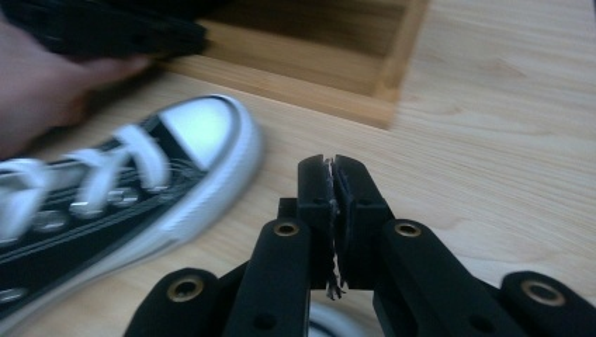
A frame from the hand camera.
Operator: How much farther from the viewer is the spot at (461, 194) than the spot at (18, 308)? (Unit: mm) Return JSON.
Robot: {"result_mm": 61}
Operator: nearer the camera? the spot at (302, 83) or the spot at (578, 218)
Return JSON.
Robot: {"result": "spot at (578, 218)"}
Operator: What is the depth value of the spot at (519, 155)? (Unit: mm) Return JSON.
Robot: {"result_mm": 218}
Operator: Which is farther away in this picture, the spot at (118, 135) or the spot at (183, 89)? Return JSON.
Robot: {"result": "spot at (183, 89)"}
